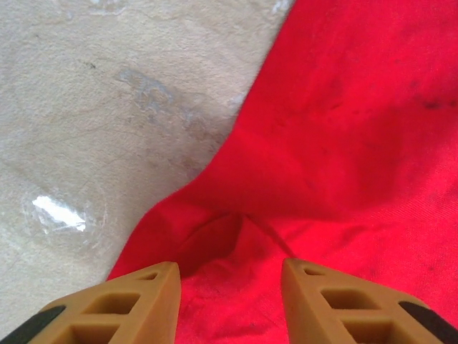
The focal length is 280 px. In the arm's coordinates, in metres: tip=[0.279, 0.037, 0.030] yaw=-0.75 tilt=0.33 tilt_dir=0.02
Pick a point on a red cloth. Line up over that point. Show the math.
Red cloth: pixel (333, 173)
Going straight down, the gripper lands at: (221, 255)
Error right in the image ≈ 0.042 m
Error up in the image ≈ 0.030 m
Image right, in the arm's axes = (cos(yaw), sin(yaw)) = (cos(-0.75), sin(-0.75)) = (0.732, -0.682)
Image up, in the arm's axes = (-sin(yaw), cos(yaw)) = (0.682, 0.732)
Move = error right × image right + error up × image up = 0.042 × (0.732, -0.682) + 0.030 × (0.682, 0.732) = (0.051, -0.007) m
New position = tip + move = (0.279, 0.037) + (0.051, -0.007) = (0.330, 0.030) m
Distance to move = √(0.051² + (-0.007)²) = 0.051 m
Already lined up (within 0.02 m)? 0.051 ≥ 0.02, so no
